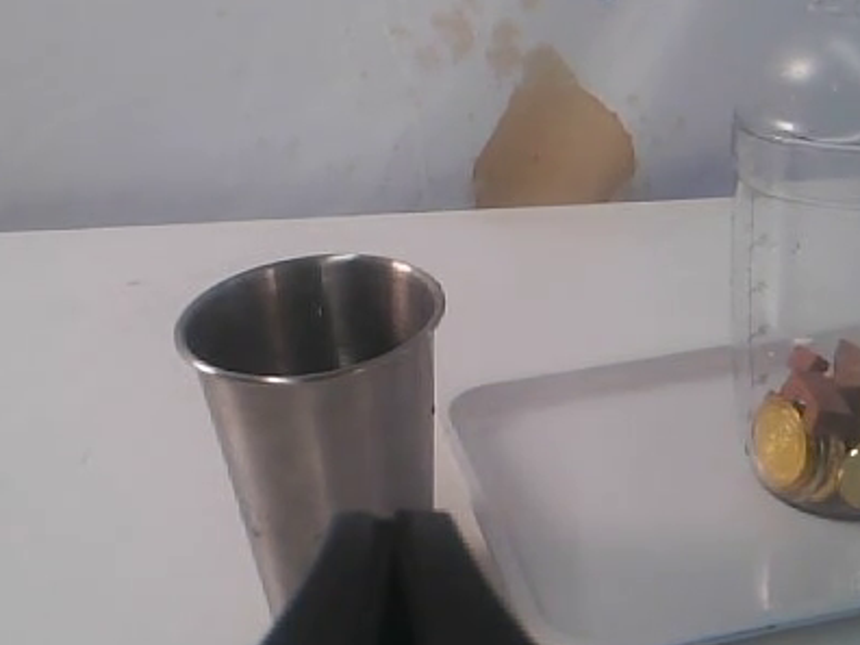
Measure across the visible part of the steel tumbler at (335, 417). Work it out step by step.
Physical span ≈ 7.1 cm
Endpoints: (222, 457), (433, 383)
Span in pixels = √((433 − 222)² + (457 − 383)²) = 224 px
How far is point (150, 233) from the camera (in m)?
0.707
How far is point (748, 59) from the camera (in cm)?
68.6
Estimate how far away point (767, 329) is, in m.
0.434
